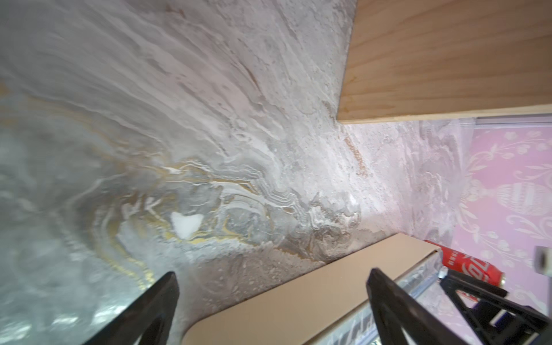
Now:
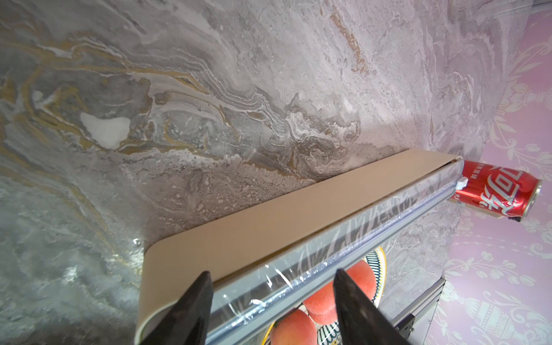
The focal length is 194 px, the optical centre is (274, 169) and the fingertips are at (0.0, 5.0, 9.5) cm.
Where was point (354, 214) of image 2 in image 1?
[364, 304]
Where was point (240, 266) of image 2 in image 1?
out of view
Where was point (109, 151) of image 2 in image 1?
[182, 241]
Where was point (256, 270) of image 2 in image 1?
out of view
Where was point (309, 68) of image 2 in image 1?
[328, 174]
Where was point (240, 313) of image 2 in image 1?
out of view
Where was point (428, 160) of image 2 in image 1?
[414, 248]
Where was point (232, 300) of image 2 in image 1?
out of view
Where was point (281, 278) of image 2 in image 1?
out of view
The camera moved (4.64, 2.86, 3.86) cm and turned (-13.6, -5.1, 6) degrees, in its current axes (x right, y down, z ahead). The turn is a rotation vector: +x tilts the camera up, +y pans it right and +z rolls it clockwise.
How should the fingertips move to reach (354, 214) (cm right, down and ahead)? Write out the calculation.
Match in image 1: (364, 304)
Lens distortion: small
With the camera's turn undone = (364, 304) rotated by (13.6, 5.1, -6) degrees = (384, 239)
Parallax in x = 384 - 354 = 30 px
Pixels from centre = 384 - 274 = 110 px
Depth = (focal length · move right - pixels from centre · move ahead) / parallax = (194 · 4.64 - 110 · 3.86) / 30 = (900.16 - 424.6) / 30 = 475.56 / 30 = 15.9 cm
Right of the camera ≈ 6.6 cm
Down from the camera ≈ 3.4 cm
From the fingertips = (right, down, depth) - fingertips = (6.6, 3.4, 15.9) - (0.0, 5.0, 9.5) = (6.6, -1.6, 6.4) cm
Is that point where the fingertips would close? no
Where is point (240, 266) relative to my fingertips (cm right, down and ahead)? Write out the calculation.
Match in image 1: out of view, so can't triangulate
Depth ≈ 11.2 cm
Right of the camera ≈ -2.0 cm
Down from the camera ≈ 5.2 cm
From the fingertips = (right, down, depth) - fingertips = (-2.0, 5.2, 11.2) - (0.0, 5.0, 9.5) = (-2.0, 0.2, 1.7) cm
Is that point where the fingertips would close? maybe
